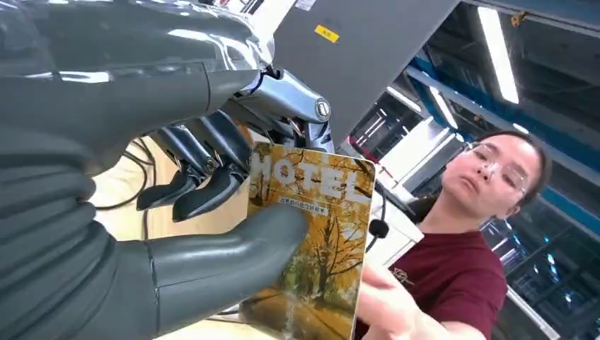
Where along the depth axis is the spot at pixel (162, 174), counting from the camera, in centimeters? around 59.5 cm
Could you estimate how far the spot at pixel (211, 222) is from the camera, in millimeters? around 599 mm
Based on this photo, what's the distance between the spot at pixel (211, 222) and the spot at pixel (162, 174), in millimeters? around 133 mm
